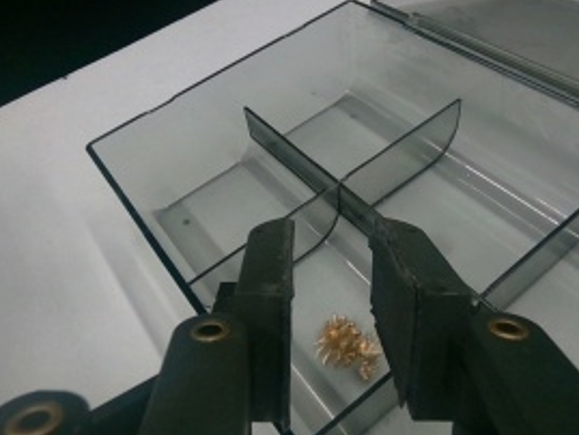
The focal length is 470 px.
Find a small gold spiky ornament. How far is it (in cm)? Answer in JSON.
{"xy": [349, 349], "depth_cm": 14.3}
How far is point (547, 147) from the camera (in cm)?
15.5
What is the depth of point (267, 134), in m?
0.184
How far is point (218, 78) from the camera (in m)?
0.176
